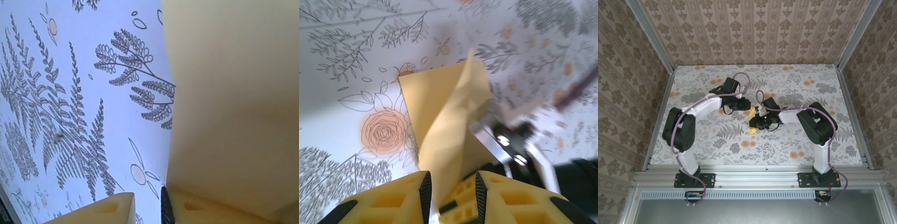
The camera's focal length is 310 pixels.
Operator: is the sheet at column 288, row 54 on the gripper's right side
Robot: Yes.
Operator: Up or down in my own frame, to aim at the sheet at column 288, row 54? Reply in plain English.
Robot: Judging by the wrist camera, the tool tip reaches alignment with the sheet at column 288, row 54 by moving up.
